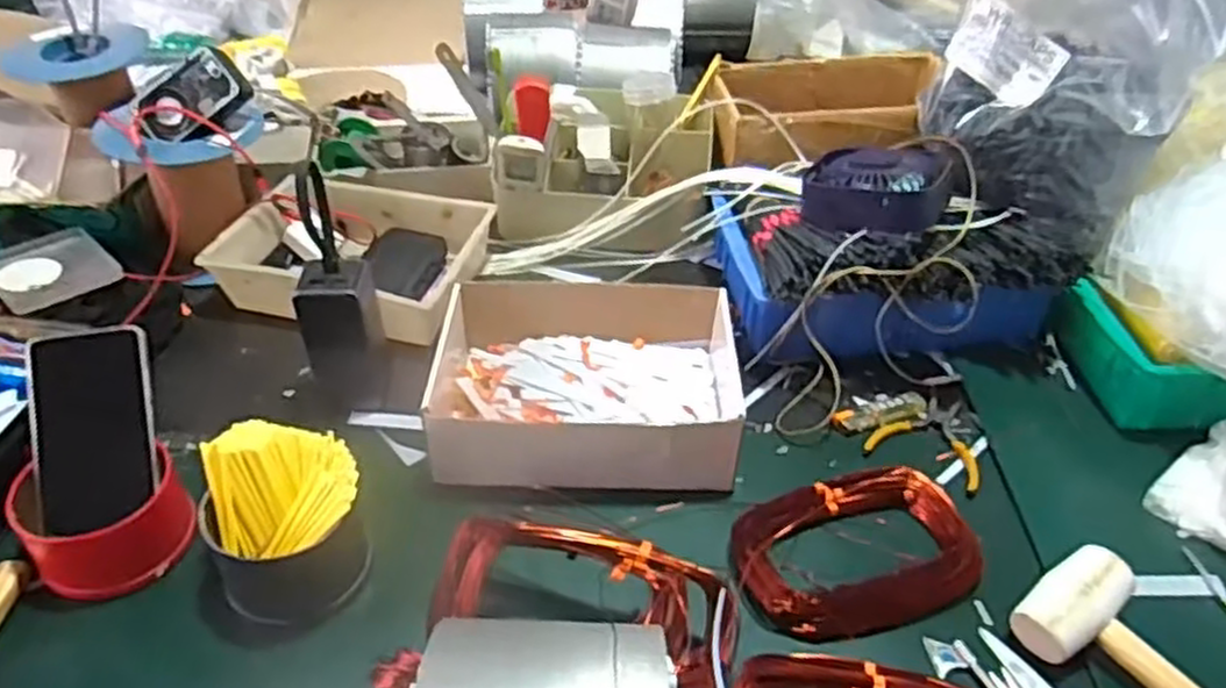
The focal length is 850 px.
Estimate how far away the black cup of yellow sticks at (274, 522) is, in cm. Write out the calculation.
Edge pixels: (283, 423), (283, 627)
Real size ≈ 14.0 cm
Size in pixels = 627 - 423 = 204 px
Distance from the camera = focal length × real size / size in pixels = 850 × 14.0 / 204 = 58.3 cm
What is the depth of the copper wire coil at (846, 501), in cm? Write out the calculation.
Edge pixels: (737, 584), (970, 527)
Real size ≈ 17.5 cm
Size in pixels = √((970 - 737)² + (584 - 527)²) = 240 px
Distance from the camera = focal length × real size / size in pixels = 850 × 17.5 / 240 = 62.0 cm
